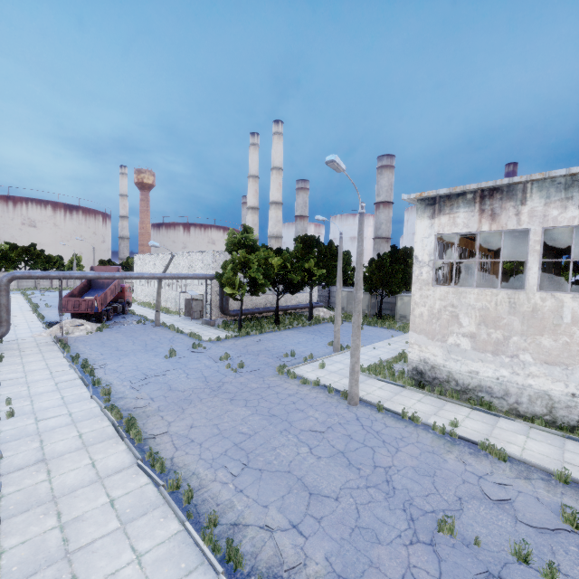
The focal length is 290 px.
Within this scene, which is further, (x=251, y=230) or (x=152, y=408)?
(x=251, y=230)

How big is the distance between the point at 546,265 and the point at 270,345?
22967 mm

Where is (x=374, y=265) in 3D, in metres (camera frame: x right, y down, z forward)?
(10.36, -2.91, 35.09)

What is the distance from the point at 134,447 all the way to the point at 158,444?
745mm

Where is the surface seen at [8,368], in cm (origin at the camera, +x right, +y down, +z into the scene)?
(-1577, 444, 1625)

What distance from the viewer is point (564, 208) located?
36.8 ft

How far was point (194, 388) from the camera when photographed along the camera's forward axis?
1433 cm

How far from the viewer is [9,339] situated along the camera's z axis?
22.2 meters

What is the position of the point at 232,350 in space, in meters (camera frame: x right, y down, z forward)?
(-4.15, 4.48, 21.23)

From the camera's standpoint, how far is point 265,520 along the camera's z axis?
6.79 metres

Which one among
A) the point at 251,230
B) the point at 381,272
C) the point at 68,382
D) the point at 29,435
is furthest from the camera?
the point at 381,272

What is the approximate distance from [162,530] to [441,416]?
35.5 ft

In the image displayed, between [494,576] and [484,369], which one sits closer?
[494,576]

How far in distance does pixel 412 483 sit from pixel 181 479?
646 centimetres

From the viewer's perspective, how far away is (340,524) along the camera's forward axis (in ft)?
22.5

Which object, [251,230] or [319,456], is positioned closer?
[319,456]

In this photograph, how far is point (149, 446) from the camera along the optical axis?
8.96m

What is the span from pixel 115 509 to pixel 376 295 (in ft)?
121

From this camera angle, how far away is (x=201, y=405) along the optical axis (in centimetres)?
1255

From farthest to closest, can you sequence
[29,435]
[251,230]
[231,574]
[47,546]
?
[251,230] → [29,435] → [47,546] → [231,574]

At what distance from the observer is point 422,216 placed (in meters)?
15.0

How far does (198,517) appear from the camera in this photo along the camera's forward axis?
6.91 meters

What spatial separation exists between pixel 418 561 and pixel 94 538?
6.92 metres
